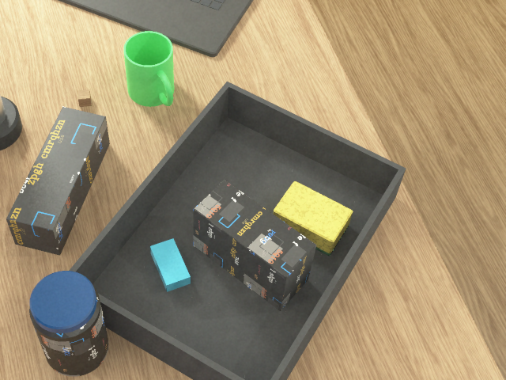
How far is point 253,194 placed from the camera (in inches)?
47.65

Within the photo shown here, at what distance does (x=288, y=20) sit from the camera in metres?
1.43

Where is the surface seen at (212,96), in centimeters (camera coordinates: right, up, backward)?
(-6.6, 15.1, -131.8)

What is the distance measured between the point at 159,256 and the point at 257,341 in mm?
178

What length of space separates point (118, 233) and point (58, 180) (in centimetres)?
11.3

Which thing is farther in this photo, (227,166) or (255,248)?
(227,166)

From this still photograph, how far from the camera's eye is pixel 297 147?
1.25 m

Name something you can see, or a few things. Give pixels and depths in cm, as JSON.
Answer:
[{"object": "sponge", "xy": [314, 216], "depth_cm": 114.6}, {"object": "mug", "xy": [152, 77], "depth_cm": 124.4}]

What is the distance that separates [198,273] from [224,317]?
0.08 metres

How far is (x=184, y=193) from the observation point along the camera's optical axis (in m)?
1.20

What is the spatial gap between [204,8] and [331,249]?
519mm

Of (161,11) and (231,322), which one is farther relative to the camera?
(161,11)

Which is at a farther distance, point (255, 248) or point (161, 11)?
point (161, 11)

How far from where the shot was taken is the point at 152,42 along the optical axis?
1280mm

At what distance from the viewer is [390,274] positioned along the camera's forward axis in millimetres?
1150

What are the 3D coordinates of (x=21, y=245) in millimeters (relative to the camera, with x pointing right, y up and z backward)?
(-324, -78, -1141)

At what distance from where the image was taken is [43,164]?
1.14 meters

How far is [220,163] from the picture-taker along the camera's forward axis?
4.064 ft
